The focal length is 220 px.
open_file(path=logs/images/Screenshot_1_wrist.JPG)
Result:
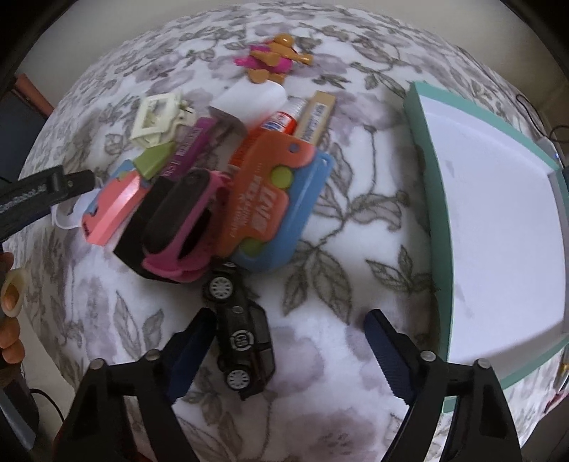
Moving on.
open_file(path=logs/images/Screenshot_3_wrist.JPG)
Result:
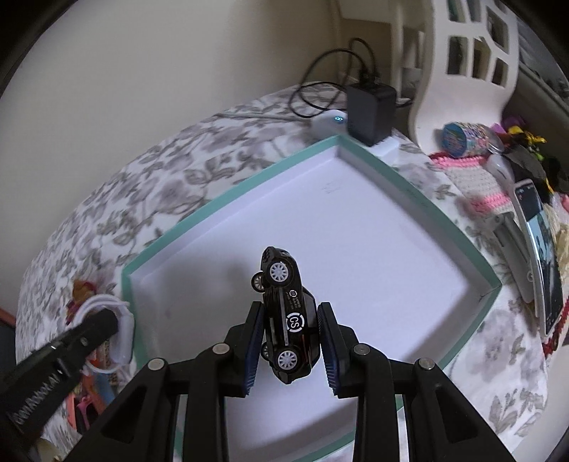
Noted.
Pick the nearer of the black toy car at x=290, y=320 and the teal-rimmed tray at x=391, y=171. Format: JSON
{"result": "black toy car"}
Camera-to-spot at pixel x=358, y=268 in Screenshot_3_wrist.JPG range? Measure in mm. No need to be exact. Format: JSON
{"result_mm": 178}
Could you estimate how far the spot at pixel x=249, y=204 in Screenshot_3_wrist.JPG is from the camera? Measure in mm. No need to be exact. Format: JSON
{"result_mm": 230}
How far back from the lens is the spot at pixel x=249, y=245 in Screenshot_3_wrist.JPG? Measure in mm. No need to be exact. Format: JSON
{"result_mm": 208}
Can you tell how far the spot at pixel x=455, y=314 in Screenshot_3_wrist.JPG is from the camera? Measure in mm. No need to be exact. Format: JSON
{"result_mm": 142}
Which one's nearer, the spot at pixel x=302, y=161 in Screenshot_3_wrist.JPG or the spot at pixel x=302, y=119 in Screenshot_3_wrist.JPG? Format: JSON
{"result": "spot at pixel x=302, y=161 in Screenshot_3_wrist.JPG"}
